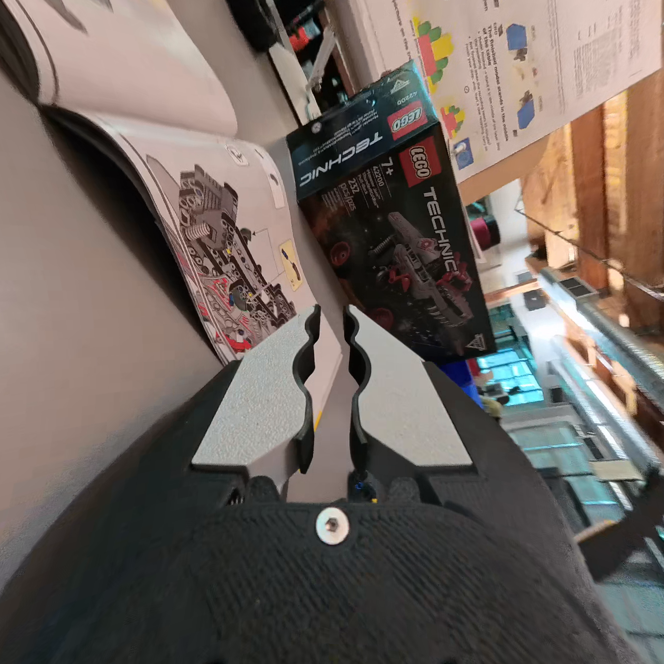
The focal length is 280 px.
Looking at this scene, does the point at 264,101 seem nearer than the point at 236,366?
No

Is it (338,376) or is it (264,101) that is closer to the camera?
(338,376)

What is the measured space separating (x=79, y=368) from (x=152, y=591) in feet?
0.234

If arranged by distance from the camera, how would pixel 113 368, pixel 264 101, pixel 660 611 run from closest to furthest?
pixel 113 368 < pixel 264 101 < pixel 660 611

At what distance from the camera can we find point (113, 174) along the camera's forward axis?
11.3 centimetres

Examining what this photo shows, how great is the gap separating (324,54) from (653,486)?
126.3 centimetres

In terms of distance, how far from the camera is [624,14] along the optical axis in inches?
14.13

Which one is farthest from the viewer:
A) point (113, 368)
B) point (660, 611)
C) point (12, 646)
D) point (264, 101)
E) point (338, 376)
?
point (660, 611)

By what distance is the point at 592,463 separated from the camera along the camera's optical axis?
2780mm

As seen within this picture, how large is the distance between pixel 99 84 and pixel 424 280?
0.279 m

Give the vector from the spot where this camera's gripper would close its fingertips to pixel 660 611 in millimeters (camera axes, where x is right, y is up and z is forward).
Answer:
(5284, -4513, 4335)

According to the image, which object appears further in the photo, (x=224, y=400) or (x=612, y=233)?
(x=612, y=233)

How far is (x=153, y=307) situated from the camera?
4.41 inches

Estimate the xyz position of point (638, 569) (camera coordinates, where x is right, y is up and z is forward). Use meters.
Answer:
(5.356, -4.148, 4.867)

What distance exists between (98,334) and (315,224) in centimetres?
23.6

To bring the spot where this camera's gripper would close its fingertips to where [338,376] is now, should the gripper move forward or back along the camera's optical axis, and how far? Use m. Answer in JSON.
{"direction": "forward", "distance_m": 0.095}

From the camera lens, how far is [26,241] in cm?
8.2

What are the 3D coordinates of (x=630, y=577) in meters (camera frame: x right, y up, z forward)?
(5.206, -4.271, 4.856)

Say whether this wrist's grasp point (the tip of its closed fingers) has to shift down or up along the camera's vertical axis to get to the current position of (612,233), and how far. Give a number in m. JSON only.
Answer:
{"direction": "up", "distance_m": 1.506}

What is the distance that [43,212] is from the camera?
8.8cm

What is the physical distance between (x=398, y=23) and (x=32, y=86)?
360 millimetres

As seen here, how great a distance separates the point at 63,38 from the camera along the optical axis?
0.098 metres

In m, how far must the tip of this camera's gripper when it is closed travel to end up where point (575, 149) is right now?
6.011

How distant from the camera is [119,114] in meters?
0.119

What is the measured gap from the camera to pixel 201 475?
62 mm

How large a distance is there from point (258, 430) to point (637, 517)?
49.07 inches

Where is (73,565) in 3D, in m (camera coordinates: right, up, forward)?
(-0.067, -0.060, 0.072)
